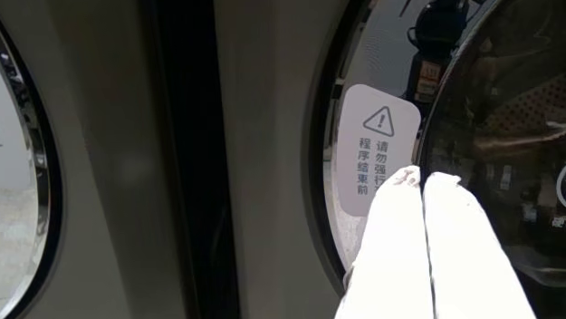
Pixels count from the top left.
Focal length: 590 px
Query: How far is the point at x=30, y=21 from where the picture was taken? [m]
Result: Around 0.396 meters.
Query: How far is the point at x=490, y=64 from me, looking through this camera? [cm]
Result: 36.4 centimeters from the camera.
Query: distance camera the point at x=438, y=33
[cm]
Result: Approximately 35.4 centimeters.
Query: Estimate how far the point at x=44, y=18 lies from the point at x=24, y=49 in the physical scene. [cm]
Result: I'd say 2.6 centimeters.
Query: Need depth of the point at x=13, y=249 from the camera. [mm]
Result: I'd estimate 493 millimeters.
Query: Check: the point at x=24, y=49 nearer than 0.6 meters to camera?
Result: yes
